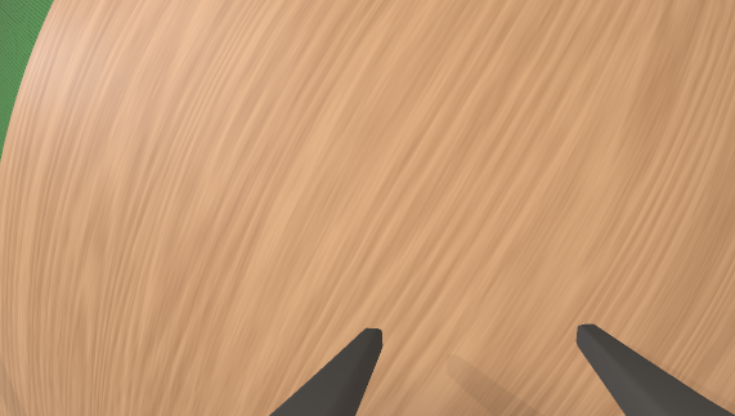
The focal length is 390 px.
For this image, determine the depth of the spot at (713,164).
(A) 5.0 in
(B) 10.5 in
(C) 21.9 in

(A) 5.0 in

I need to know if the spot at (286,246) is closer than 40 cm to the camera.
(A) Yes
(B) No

(A) Yes

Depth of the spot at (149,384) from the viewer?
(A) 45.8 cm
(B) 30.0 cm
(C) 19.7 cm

(C) 19.7 cm

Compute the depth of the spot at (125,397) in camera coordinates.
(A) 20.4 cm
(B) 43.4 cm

(A) 20.4 cm

